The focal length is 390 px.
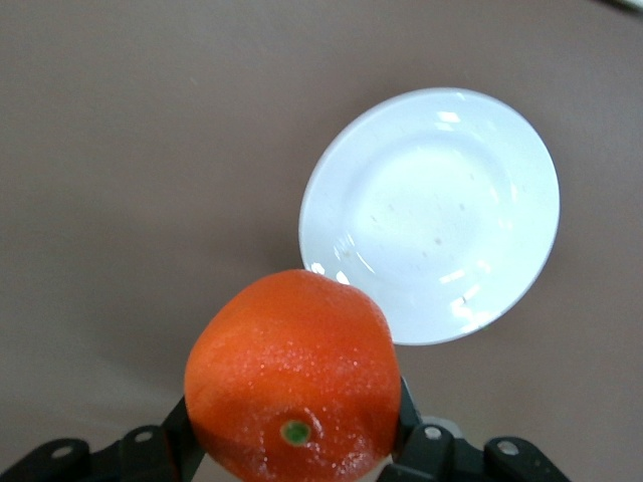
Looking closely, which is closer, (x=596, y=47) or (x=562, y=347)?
(x=596, y=47)

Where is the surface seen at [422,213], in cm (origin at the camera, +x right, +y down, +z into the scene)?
(8.7, -2.8, 34.6)

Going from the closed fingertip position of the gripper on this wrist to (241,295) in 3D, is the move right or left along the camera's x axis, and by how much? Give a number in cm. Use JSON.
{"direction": "left", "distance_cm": 2.0}

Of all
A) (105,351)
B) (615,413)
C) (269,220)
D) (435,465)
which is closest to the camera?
(435,465)

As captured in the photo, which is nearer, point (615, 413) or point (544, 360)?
point (544, 360)

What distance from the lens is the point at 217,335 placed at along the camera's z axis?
12.3cm

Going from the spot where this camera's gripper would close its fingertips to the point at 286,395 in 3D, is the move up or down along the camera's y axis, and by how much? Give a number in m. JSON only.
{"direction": "up", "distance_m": 0.020}

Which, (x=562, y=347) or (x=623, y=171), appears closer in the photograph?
(x=623, y=171)

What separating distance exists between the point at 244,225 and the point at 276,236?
0.030 m

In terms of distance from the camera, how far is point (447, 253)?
0.358m

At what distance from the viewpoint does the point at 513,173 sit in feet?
1.068

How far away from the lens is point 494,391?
16.94 inches

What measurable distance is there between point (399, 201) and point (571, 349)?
26.5cm

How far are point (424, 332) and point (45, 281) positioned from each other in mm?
347

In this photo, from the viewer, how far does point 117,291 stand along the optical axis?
0.356m

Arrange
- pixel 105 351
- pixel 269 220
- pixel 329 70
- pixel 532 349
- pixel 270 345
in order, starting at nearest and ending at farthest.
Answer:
pixel 270 345
pixel 329 70
pixel 269 220
pixel 105 351
pixel 532 349

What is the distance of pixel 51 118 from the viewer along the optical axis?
30.2 centimetres

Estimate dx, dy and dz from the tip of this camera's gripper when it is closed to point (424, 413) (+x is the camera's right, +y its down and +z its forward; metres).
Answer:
(0.122, 0.126, 0.269)

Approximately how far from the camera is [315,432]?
0.111 m

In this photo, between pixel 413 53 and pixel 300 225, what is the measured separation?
0.164m

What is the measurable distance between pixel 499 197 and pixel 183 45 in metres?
0.287

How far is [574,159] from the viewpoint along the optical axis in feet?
1.144

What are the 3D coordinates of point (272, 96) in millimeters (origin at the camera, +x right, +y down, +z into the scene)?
(-42, -119, 312)

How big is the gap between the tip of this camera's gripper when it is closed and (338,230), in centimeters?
18.6

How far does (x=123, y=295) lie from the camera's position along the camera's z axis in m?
0.358

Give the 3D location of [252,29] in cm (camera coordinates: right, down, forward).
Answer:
(-5.5, -16.5, 29.5)

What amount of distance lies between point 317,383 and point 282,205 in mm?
244
